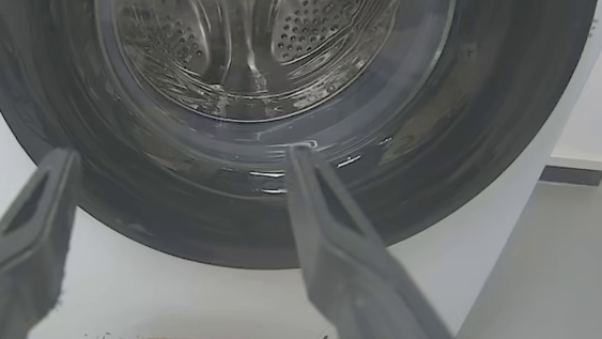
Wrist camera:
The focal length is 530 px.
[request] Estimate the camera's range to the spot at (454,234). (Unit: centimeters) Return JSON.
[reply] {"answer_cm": 61.6}
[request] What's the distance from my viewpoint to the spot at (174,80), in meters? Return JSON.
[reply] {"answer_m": 0.504}
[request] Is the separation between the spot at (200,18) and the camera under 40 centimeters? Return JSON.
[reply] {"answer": false}
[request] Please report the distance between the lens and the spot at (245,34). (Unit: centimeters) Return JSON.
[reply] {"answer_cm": 49.8}
